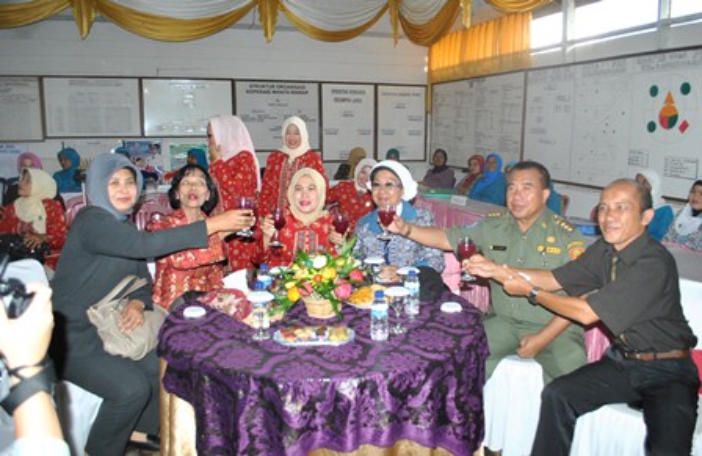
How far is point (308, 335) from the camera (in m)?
2.117
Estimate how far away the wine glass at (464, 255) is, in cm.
261.9
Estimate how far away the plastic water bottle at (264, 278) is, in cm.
242.8
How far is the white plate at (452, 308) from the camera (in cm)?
246.1
